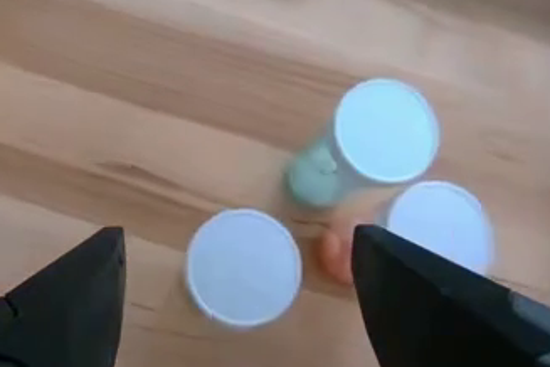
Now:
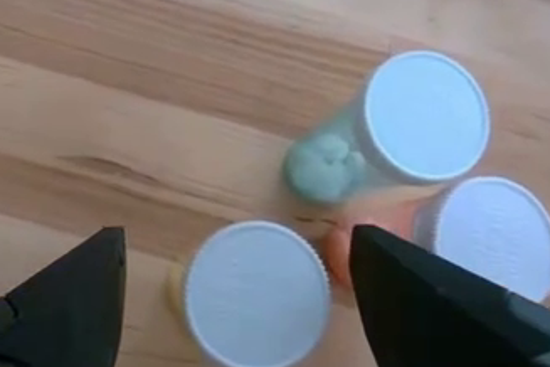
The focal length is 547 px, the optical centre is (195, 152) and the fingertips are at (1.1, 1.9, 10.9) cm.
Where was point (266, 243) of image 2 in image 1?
[251, 225]
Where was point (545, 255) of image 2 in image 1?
[481, 244]
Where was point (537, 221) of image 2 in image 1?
[474, 217]
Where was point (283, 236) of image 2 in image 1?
[265, 220]
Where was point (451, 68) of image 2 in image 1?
[407, 93]
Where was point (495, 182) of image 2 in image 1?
[439, 186]
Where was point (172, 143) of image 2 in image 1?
[189, 154]
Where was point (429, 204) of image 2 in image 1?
[388, 203]
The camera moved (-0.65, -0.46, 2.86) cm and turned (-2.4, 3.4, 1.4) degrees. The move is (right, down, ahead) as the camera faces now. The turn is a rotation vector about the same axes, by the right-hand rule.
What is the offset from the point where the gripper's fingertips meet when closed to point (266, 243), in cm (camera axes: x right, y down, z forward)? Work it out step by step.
Match in image 1: (251, 225)
Lens distortion: small
Corrected for the turn = (251, 225) rotated by (2.4, -3.4, -1.4) degrees = (220, 201)
Shift in x = 220 − 266 = -46 px
Pixels from centre = 220 − 195 = 25 px
Depth = (focal length × move right − pixels from centre × move ahead) / shift = (547 × (-0.65) − 25 × 2.86) / (-46) = (-355.55 − 71.5) / (-46) = -427.05 / (-46) = 9.3 cm
Right of the camera = (x − centre x) × depth / focal length = (266 − 195) × 9.3 / 547 = 1.2 cm
Down from the camera = (y − centre y) × depth / focal length = (243 − 152) × 9.3 / 547 = 1.5 cm
Offset = (right, down, depth) − fingertips = (1.2, 1.5, 9.3) − (1.1, 1.9, 10.9) = (0.1, -0.4, -1.6) cm
Between the fingers? yes
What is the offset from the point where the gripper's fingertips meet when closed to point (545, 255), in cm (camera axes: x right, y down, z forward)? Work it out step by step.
Match in image 1: (481, 244)
Lens distortion: small
Corrected for the turn = (481, 244) rotated by (2.4, -3.4, -1.4) degrees = (441, 212)
Shift in x = 441 − 545 = -104 px
Pixels from centre = 441 − 195 = 246 px
Depth = (focal length × move right − pixels from centre × move ahead) / shift = (547 × (-0.65) − 246 × 2.86) / (-104) = (-355.55 − 703.56) / (-104) = -1059.11 / (-104) = 10.2 cm
Right of the camera = (x − centre x) × depth / focal length = (545 − 195) × 10.2 / 547 = 6.5 cm
Down from the camera = (y − centre y) × depth / focal length = (255 − 152) × 10.2 / 547 = 1.9 cm
Offset = (right, down, depth) − fingertips = (6.5, 1.9, 10.2) − (1.1, 1.9, 10.9) = (5.4, 0.0, -0.7) cm
Between the fingers? no
